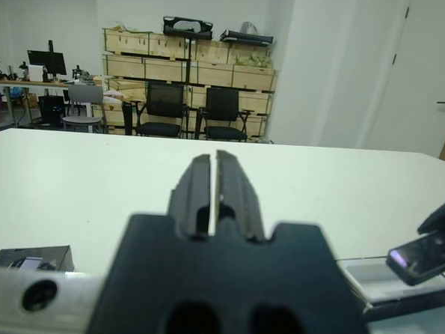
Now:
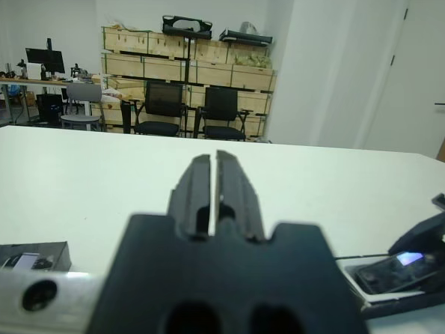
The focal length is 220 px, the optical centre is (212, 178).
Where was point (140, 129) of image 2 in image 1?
[141, 130]
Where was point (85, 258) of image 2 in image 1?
[88, 262]
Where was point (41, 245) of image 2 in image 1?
[44, 249]
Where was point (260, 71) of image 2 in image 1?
[261, 71]
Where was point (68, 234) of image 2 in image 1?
[69, 237]
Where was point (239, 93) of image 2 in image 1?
[240, 93]
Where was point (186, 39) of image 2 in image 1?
[187, 40]
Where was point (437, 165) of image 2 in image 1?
[440, 165]
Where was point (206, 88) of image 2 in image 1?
[207, 89]
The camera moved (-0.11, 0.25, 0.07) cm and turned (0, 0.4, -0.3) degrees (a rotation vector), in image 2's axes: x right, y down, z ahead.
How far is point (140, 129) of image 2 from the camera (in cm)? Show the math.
In image 1: (141, 130)
Lens distortion: small
With the camera's turn undone = (141, 130) rotated by (0, -0.4, 0.3) degrees = (140, 130)
Parallax in y = 130 - 129 = 1 px, too small to triangulate
Depth by eye ~ 184.8 cm
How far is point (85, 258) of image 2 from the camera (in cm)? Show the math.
In image 1: (88, 262)
Lens distortion: small
With the camera's turn undone = (88, 262) rotated by (0, -0.4, 0.3) degrees = (86, 262)
Parallax in y = 262 - 258 = 4 px, too small to triangulate
Depth by eye ~ 22.7 cm
